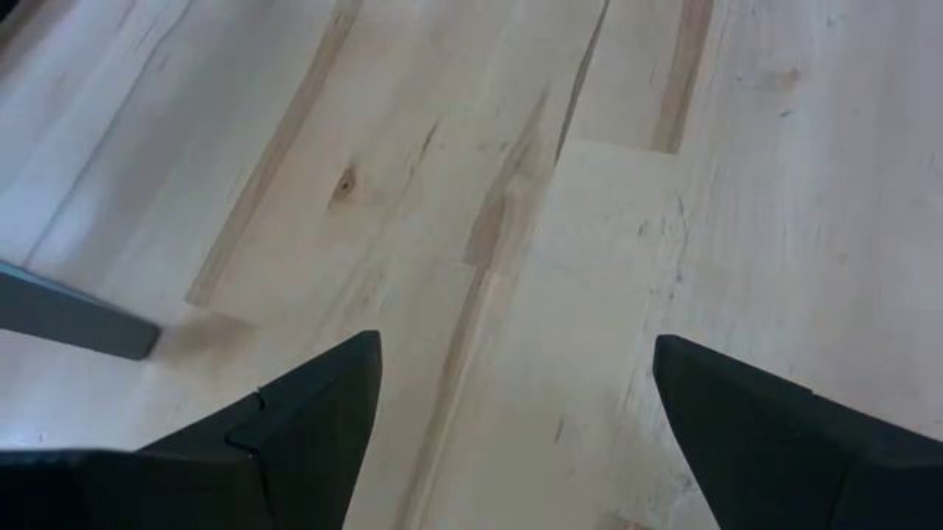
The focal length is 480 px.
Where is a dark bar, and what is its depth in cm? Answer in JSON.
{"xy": [47, 311], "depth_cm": 15.0}
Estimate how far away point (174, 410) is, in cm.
17.7
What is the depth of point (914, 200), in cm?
15.7
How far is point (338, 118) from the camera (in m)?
0.214
